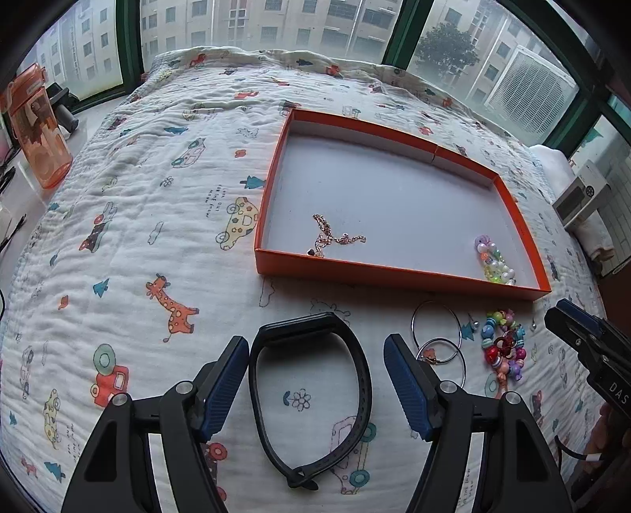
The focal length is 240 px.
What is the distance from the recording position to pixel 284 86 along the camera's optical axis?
12.02 inches

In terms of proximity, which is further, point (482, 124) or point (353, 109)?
point (482, 124)

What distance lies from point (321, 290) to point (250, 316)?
0.166 feet

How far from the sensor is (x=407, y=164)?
0.841 feet

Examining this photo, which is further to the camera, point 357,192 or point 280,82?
point 280,82

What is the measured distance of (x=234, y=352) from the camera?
9.9 cm

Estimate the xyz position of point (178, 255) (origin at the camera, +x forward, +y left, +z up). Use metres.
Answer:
(0.157, 0.101, 0.014)

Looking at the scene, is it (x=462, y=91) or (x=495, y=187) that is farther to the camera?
(x=462, y=91)

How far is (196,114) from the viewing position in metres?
0.247

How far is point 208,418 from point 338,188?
20.1cm

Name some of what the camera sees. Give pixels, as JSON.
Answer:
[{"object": "black band", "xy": [312, 395]}]

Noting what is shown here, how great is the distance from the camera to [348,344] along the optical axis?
0.139m

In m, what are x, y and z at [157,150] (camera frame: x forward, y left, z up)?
(0.206, 0.181, 0.142)

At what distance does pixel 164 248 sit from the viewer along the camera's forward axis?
0.158 meters

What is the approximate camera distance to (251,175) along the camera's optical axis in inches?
8.08

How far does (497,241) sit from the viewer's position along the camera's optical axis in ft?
0.755

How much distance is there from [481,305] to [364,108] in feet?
1.073

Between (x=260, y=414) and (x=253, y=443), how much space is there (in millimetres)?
20
